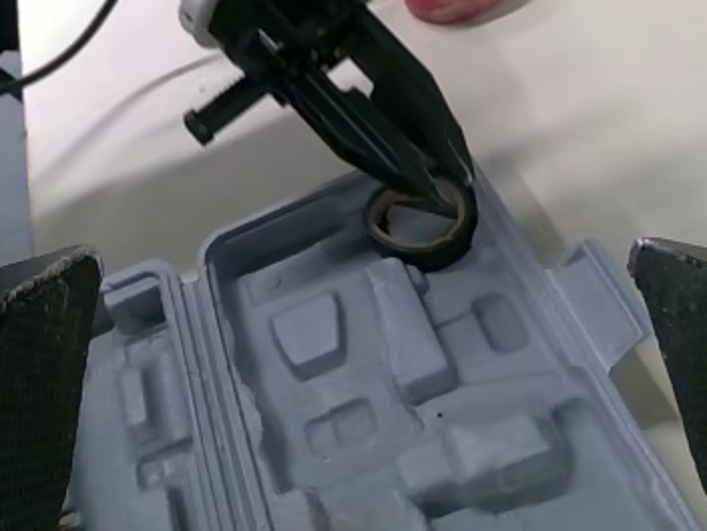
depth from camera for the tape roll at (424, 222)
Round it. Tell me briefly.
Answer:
31 cm, roughly.
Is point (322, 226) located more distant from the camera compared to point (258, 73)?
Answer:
Yes
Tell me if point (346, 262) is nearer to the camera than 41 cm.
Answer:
Yes
